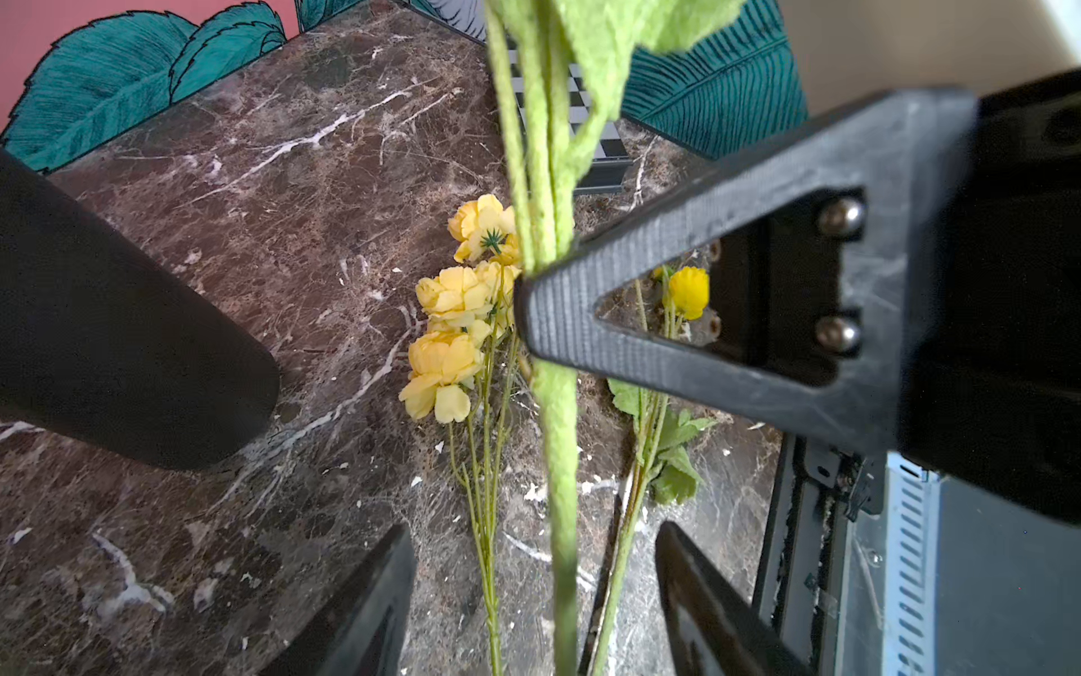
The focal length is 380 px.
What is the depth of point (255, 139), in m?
0.414
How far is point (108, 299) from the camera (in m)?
0.166
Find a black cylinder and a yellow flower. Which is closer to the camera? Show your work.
Black cylinder: pixel (129, 367), depth ≈ 18.3 cm
Yellow flower: pixel (452, 297), depth ≈ 28.7 cm
Depths: 18.3 < 28.7
Closer: black cylinder
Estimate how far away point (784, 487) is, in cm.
32.3
